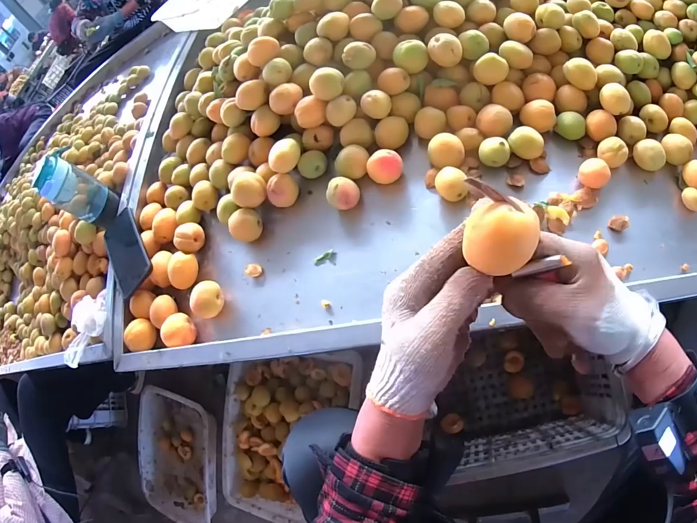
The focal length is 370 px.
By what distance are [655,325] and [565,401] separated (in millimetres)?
555

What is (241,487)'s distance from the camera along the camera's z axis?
29.91 inches

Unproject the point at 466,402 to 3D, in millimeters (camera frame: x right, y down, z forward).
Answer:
(245, 303, 715)

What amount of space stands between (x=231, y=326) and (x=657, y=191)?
0.630 m

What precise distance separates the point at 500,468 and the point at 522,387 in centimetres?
30.7

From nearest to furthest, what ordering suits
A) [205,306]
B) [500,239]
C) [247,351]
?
[500,239], [247,351], [205,306]

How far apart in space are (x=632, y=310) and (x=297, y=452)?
1.144 feet

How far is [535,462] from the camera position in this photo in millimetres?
409

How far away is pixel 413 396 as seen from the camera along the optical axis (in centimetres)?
24.6

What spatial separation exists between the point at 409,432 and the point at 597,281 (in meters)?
0.180

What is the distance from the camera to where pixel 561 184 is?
0.433 m

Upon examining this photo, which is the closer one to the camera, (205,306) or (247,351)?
(247,351)

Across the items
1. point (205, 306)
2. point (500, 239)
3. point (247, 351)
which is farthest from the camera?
point (205, 306)

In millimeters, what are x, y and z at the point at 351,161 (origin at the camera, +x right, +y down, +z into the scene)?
(0, -132, 480)

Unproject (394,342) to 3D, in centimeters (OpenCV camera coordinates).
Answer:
(3.1, 5.5, 24.5)

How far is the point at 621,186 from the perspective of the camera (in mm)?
391

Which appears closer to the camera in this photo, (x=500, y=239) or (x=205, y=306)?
(x=500, y=239)

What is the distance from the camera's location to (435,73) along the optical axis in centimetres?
48.8

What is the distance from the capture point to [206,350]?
0.441 meters

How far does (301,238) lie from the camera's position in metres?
0.509

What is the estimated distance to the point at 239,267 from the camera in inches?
20.89

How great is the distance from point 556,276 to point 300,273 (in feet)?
1.100
